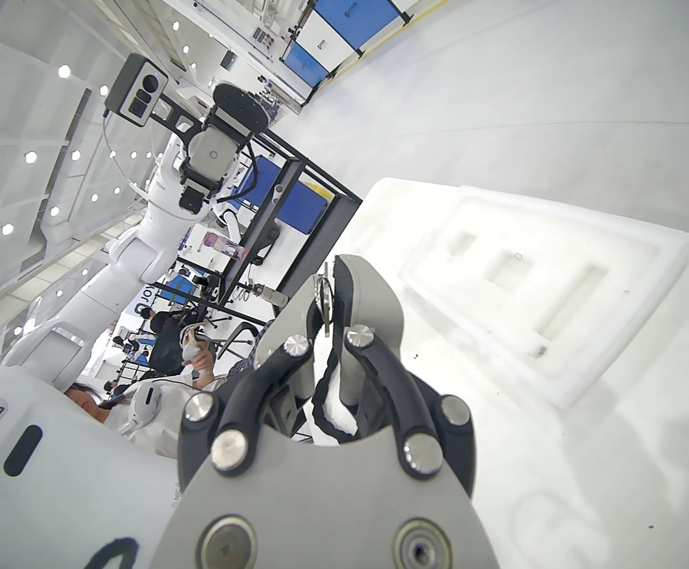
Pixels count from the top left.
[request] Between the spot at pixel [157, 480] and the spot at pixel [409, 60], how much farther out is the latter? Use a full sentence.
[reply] Seen from the camera, the spot at pixel [409, 60] lies further off than the spot at pixel [157, 480] by about 2.13 m.
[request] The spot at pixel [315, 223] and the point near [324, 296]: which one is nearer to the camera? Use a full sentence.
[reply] Of the point near [324, 296] and the spot at pixel [315, 223], the one nearer the lens is the point near [324, 296].
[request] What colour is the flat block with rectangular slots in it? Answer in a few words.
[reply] White
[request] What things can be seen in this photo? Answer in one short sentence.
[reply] A gripper, a white robot arm, a white table with a slotted white block, a person, and cabinets are in view.
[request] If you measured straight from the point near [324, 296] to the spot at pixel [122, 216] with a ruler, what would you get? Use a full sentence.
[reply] In the real scene, the point near [324, 296] and the spot at pixel [122, 216] are separated by 7.46 m, point to point.
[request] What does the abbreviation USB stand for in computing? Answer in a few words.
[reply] Universal Serial Bus
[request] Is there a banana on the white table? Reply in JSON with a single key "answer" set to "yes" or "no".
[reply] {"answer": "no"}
